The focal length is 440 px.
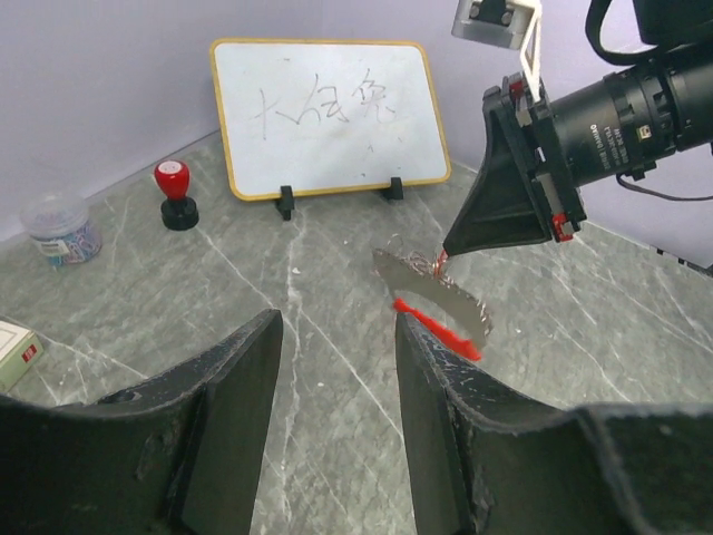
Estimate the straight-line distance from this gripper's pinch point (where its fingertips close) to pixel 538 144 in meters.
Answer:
0.185

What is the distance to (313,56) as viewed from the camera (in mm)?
575

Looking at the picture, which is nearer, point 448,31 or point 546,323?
point 546,323

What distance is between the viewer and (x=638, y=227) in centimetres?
64.8

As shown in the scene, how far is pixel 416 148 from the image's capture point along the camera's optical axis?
0.598 m

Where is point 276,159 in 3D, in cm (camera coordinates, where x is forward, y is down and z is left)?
(53.9, -13.6, 9.7)

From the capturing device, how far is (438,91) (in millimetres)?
696

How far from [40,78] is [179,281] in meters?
0.249

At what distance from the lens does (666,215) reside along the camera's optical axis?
619 mm

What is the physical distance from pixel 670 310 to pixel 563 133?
39.5 cm

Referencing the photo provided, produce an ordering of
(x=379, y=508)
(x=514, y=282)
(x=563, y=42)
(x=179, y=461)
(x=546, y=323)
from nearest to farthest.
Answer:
(x=179, y=461)
(x=379, y=508)
(x=546, y=323)
(x=514, y=282)
(x=563, y=42)

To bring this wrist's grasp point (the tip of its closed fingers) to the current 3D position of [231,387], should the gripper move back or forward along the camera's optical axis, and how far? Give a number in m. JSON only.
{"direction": "back", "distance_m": 0.056}

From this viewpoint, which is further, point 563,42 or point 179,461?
point 563,42

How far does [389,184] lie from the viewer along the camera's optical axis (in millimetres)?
578

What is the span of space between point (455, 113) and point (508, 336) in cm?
40.0

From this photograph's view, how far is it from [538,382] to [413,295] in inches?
5.91

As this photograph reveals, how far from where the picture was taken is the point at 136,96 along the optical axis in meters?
0.543

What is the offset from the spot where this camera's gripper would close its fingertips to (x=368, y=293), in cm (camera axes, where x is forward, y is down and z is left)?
(33.1, 0.7, -1.3)

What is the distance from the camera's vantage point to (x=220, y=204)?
1.800 feet

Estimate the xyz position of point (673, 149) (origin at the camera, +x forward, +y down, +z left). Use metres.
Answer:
(0.245, -0.068, -0.181)

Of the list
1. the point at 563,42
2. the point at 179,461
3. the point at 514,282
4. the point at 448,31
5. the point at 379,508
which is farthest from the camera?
the point at 448,31

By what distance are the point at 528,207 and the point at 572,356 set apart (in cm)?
23.9

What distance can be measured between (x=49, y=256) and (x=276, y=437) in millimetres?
300

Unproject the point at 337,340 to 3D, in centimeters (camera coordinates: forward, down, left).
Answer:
(43.3, 6.9, 1.8)

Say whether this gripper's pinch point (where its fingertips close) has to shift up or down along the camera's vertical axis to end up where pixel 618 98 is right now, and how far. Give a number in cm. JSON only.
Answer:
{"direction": "up", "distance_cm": 11.4}

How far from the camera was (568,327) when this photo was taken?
0.483 meters

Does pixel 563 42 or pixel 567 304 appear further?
pixel 563 42
